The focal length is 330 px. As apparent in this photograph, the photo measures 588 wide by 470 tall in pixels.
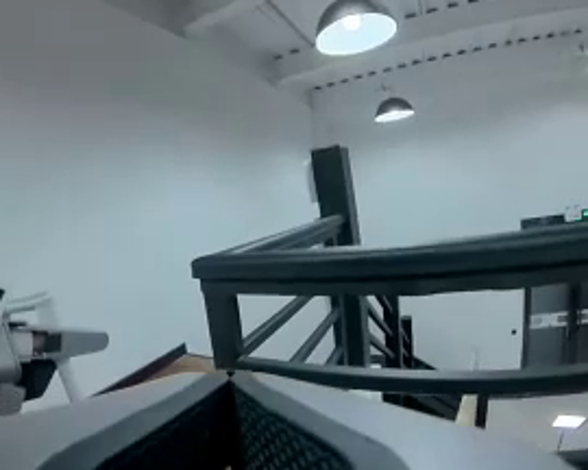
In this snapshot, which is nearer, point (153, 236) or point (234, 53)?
point (153, 236)

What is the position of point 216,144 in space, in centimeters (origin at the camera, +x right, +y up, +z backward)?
(-71.5, 85.1, -294.8)

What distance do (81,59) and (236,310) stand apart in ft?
6.441

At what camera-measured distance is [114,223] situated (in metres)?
1.888

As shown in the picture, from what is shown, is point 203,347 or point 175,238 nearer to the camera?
point 175,238

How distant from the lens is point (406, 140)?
17.824 ft

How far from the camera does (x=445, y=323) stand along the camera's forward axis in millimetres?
5489

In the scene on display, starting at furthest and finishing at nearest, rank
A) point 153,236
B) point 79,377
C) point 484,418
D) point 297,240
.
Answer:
point 484,418
point 153,236
point 79,377
point 297,240

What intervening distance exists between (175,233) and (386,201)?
13.806 ft

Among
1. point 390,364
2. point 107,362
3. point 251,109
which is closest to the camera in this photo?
point 107,362

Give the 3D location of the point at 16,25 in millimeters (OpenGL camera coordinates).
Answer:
(-1488, 1156, -1195)

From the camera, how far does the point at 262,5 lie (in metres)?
2.837

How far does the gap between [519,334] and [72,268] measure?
20.700ft

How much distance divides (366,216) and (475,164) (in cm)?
201.7

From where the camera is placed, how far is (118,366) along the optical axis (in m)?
1.870

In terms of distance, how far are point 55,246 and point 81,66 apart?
114.4cm

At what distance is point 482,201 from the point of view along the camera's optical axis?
517.0 cm

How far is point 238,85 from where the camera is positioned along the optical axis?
3357 mm

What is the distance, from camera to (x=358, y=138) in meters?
5.703

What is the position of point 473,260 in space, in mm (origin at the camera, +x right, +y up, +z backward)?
(266, -39, -472)

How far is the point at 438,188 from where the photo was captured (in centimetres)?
537.8

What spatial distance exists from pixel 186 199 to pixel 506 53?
5473mm
